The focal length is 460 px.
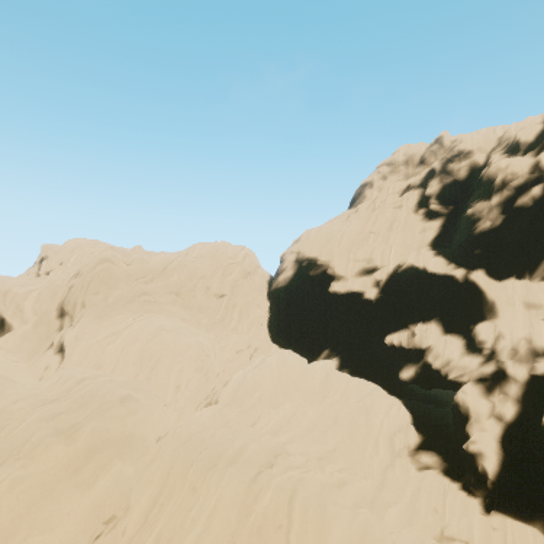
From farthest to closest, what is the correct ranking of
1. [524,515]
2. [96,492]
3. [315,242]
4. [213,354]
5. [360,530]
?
1. [315,242]
2. [213,354]
3. [524,515]
4. [360,530]
5. [96,492]

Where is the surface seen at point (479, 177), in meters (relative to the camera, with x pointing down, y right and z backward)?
(-8.61, 18.71, -40.81)

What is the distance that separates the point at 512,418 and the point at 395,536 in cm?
1002

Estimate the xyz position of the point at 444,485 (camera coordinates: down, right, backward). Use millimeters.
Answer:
(13073, 10798, -30728)

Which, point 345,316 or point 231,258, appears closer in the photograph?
point 345,316

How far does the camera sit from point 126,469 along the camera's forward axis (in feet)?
77.5

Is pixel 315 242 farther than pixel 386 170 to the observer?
No

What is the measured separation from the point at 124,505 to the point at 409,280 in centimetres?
2817

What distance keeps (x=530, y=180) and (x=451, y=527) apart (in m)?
24.2

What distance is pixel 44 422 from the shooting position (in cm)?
2388

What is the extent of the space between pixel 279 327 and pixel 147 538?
100 ft

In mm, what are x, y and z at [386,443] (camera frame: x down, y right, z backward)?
(11453, 7852, -33320)

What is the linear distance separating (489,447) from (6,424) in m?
27.0

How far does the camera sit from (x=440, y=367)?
3478 cm

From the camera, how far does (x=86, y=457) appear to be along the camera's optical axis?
23099mm

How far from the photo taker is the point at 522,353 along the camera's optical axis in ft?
99.1

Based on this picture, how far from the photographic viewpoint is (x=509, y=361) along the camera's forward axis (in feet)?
99.9

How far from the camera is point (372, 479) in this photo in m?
31.3

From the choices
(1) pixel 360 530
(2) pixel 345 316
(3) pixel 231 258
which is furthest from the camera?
(3) pixel 231 258

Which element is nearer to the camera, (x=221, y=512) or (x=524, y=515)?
(x=221, y=512)

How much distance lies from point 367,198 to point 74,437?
4316cm

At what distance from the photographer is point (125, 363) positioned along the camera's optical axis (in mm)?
34684

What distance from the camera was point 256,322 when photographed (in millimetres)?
48772
